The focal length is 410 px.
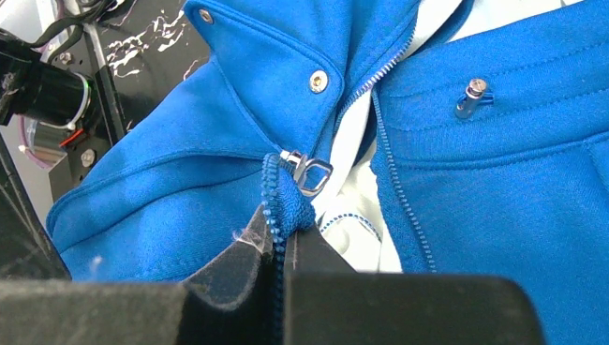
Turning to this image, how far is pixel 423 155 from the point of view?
223mm

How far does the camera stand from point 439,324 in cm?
3.2

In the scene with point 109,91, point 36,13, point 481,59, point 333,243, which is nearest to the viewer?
point 481,59

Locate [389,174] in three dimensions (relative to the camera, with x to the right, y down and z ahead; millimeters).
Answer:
(43, 1, 204)

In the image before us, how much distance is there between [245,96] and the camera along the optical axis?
0.294 metres

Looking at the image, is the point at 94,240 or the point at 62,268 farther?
the point at 94,240

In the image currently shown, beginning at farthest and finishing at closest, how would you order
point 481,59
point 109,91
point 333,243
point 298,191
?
point 109,91 → point 333,243 → point 481,59 → point 298,191

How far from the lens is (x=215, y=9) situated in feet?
0.962

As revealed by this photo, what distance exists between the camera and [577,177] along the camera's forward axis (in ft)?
0.607

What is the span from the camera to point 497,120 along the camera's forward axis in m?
0.205

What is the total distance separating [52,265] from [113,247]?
0.057 meters

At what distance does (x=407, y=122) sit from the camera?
0.759 feet

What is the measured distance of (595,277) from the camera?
0.557ft

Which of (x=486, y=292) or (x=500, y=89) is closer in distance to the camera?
(x=486, y=292)

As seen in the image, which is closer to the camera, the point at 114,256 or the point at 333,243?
the point at 114,256

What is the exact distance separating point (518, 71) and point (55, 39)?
1.795 feet

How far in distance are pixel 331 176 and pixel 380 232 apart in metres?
0.047

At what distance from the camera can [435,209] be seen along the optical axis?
0.704 ft

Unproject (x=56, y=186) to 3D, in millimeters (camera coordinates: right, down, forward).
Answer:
(-284, 16, 464)

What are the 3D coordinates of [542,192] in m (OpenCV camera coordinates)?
(0.113, 0.010, 0.191)

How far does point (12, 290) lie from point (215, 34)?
30.5 cm

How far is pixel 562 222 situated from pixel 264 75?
0.636ft

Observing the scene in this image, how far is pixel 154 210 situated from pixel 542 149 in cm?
19.2
